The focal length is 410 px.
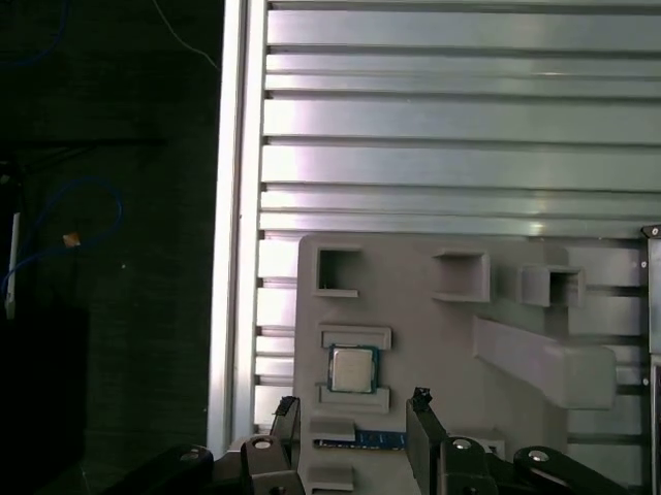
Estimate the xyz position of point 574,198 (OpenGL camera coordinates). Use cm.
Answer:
(20.4, 4.6, -33.7)

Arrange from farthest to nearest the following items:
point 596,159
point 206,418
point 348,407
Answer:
point 206,418
point 596,159
point 348,407

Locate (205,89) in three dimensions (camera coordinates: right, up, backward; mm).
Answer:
(-376, 498, -1234)

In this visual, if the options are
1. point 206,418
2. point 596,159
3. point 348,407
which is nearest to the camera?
point 348,407

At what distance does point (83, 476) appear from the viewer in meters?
1.189

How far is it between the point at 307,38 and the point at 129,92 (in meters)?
1.119

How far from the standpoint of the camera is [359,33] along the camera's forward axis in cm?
34.9

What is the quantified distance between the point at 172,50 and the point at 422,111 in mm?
1176

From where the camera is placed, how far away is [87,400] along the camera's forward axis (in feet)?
3.918

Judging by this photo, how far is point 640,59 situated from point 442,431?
0.383 m

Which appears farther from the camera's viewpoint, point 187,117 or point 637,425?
point 187,117

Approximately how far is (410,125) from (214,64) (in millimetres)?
1091

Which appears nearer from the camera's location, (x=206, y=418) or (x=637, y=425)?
(x=637, y=425)

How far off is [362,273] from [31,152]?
4.177ft

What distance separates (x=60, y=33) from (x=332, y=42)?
135.0cm

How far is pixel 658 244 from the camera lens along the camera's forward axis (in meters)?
0.323

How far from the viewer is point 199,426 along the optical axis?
1.178 metres

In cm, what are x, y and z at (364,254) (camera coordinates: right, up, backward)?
(2.8, -0.1, -33.3)

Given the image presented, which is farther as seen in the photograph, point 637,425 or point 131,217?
point 131,217

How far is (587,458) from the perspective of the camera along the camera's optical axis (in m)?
0.329

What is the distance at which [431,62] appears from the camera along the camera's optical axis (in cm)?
34.6

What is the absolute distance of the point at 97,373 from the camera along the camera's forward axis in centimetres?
119.7

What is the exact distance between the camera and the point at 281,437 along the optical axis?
0.405ft
